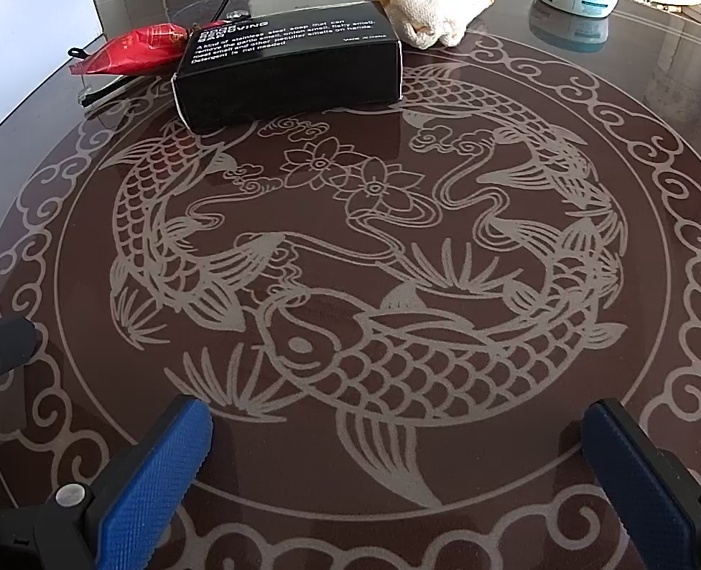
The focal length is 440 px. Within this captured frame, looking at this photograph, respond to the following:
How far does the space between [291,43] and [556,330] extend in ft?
0.52

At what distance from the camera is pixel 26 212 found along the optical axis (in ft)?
0.59

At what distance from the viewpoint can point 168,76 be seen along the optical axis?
0.24 meters

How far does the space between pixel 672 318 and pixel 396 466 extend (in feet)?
0.34

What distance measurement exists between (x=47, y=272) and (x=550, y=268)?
7.74 inches

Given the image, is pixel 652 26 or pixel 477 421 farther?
pixel 652 26

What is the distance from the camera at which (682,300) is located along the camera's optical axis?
124 mm

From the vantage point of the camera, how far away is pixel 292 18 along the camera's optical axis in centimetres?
19.1

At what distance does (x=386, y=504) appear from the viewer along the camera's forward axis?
0.10 m

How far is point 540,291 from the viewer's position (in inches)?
5.22

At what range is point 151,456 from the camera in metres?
0.08

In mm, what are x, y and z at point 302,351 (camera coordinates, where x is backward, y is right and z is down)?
(-128, -14, 20)

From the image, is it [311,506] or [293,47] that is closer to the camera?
[311,506]

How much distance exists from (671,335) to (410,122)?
5.48 inches

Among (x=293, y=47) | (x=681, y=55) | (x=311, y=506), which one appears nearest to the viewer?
(x=311, y=506)

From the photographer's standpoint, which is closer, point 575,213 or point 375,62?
point 575,213

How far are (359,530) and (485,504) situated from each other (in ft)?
0.11

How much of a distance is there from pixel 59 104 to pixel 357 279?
0.27 metres

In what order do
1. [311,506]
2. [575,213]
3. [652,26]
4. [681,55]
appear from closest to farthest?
[311,506]
[575,213]
[681,55]
[652,26]

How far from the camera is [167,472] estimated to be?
86 millimetres

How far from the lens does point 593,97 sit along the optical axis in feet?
0.65

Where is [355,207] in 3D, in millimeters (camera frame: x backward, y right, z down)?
(-159, 2, -28)

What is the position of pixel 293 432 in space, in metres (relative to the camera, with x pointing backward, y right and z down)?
(-0.114, -0.016, 0.040)
